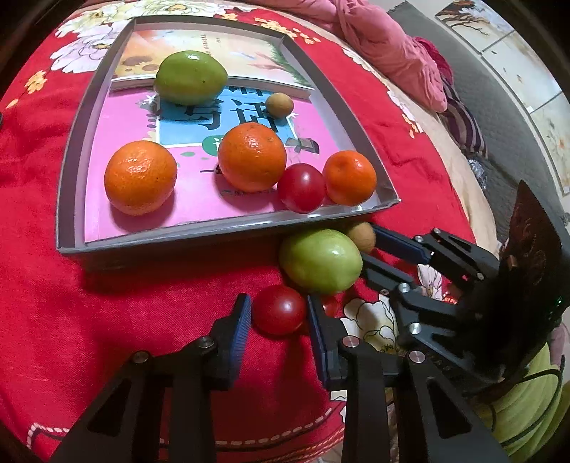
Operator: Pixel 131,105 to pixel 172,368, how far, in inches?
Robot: 6.8 in
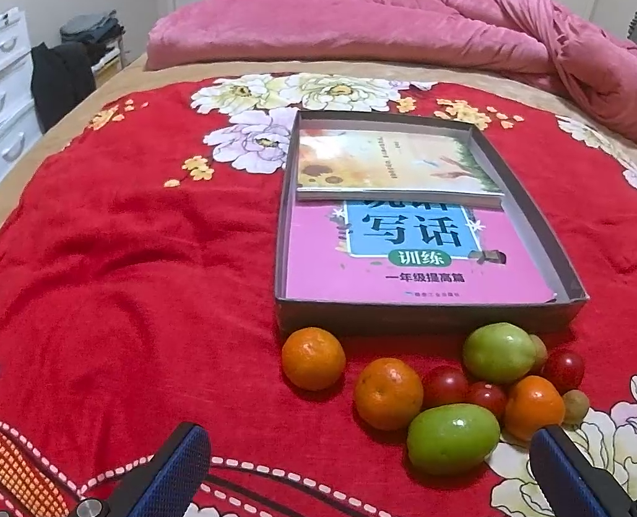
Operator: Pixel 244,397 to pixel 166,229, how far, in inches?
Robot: 7.1 in
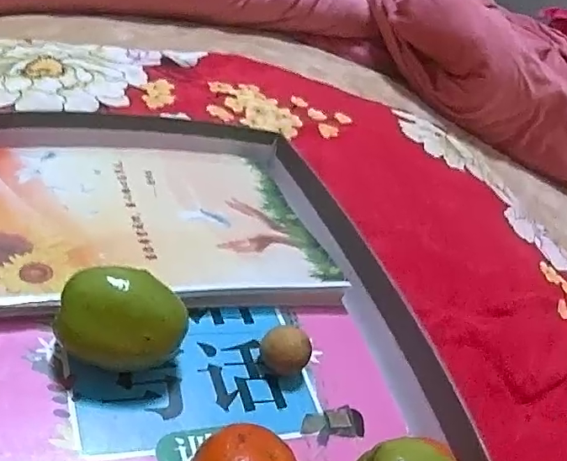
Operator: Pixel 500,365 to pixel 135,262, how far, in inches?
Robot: 9.4 in
